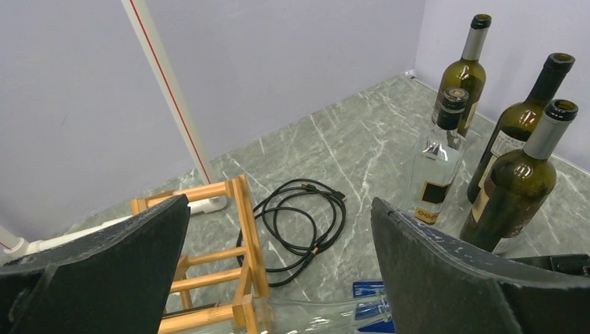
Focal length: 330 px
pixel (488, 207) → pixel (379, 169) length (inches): 10
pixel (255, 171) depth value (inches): 29
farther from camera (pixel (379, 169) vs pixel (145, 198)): pixel (379, 169)
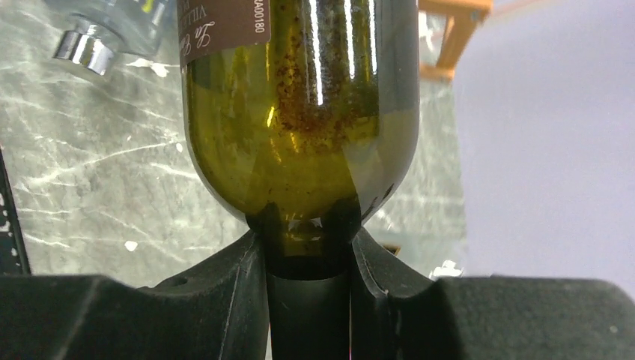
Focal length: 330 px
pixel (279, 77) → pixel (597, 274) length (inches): 28
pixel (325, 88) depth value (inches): 3
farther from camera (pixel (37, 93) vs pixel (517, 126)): pixel (517, 126)
